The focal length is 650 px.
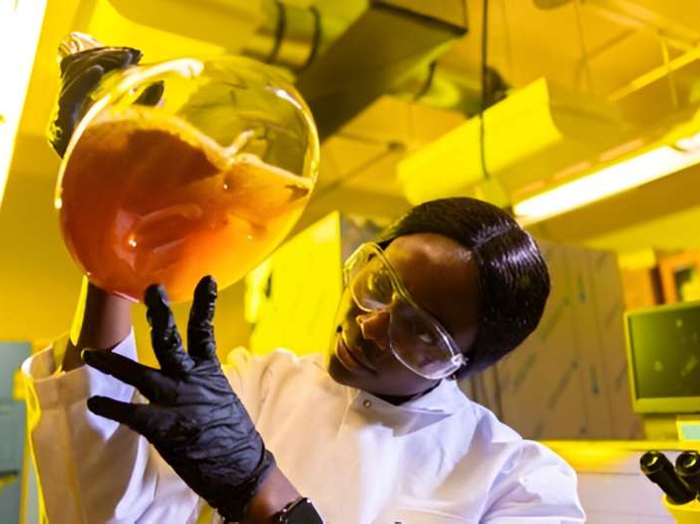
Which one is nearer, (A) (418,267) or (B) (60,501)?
(B) (60,501)

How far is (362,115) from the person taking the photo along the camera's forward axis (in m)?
3.74

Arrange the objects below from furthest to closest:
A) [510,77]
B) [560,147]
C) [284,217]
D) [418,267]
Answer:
1. [510,77]
2. [560,147]
3. [418,267]
4. [284,217]

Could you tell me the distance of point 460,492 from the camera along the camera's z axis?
1.06m

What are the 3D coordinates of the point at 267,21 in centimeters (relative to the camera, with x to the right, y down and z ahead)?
(-27, -81, 218)

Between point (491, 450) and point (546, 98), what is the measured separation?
1.29 meters

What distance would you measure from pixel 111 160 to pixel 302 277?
1355 mm

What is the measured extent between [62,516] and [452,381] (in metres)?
0.69

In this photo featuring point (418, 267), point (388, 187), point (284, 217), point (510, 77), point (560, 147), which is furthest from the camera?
point (388, 187)

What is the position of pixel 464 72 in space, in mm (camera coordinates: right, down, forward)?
(521, -860, 2980)

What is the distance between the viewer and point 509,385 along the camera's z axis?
6.81ft

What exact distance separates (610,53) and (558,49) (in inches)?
11.1

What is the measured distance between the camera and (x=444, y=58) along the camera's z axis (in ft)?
10.1

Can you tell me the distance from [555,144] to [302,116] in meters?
1.50

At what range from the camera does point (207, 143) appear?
0.67m

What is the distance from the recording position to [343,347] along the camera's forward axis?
107 cm

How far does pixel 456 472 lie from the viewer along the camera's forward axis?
1100 mm

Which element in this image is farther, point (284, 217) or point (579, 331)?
point (579, 331)

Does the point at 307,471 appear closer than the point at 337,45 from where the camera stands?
Yes

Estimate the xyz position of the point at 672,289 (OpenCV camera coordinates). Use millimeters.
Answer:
(1837, 155, 3769)

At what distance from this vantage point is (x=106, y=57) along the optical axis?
78 cm

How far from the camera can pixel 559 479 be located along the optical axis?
108 cm

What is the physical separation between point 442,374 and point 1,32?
108 centimetres
